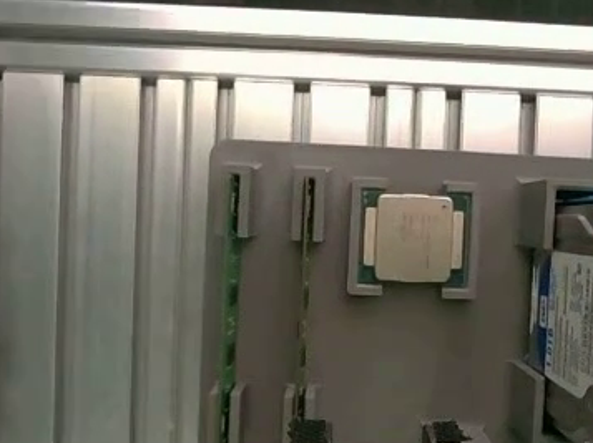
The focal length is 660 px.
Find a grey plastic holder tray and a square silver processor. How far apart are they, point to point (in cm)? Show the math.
Grey plastic holder tray: at (402, 357), depth: about 33.9 cm
Square silver processor: at (409, 228), depth: about 32.4 cm
Difference across the image: about 6.7 cm
Depth difference = 33.9 - 32.4 = 1.5 cm
Distance = sqrt(difference across the image^2 + depth difference^2) = sqrt(6.7^2 + 1.5^2) = 6.9 cm
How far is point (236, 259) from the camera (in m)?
0.327
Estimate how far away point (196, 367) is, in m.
0.342
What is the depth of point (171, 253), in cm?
34.2
